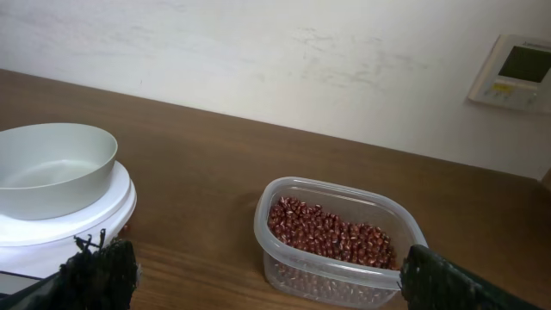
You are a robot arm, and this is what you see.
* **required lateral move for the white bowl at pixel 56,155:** left
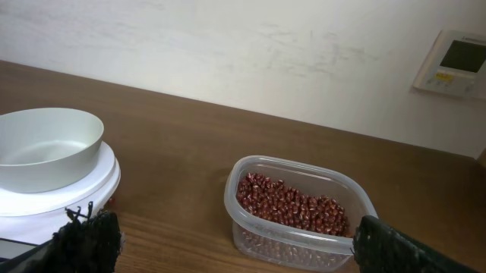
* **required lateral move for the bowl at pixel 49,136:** left
